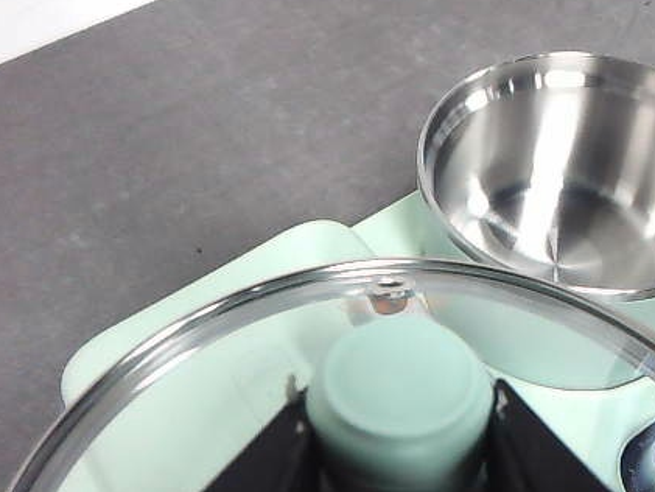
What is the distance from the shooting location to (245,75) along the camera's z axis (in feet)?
1.974

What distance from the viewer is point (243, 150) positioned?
55.0 centimetres

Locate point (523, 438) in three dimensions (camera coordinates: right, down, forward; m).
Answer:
(0.027, 0.026, 0.095)

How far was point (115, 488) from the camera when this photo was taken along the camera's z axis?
31.8cm

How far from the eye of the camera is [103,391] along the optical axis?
0.522 feet

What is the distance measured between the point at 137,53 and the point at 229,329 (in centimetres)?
51.2

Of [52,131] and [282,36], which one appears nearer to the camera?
[52,131]

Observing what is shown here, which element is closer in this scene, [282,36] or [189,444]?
[189,444]

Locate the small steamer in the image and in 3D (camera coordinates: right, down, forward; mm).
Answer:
(587, 176), at (142, -38, 376)

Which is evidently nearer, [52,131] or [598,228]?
[598,228]

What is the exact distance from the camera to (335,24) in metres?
0.632

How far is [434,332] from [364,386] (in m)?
0.016

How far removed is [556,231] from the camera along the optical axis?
0.387 metres

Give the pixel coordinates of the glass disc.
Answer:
(187, 410)

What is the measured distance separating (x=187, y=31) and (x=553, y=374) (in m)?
0.462

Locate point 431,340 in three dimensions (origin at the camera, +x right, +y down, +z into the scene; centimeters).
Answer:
(1.7, 1.5, 11.2)

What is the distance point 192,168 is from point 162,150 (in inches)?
1.27

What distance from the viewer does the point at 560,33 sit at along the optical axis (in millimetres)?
598

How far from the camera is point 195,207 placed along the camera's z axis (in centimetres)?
52.0
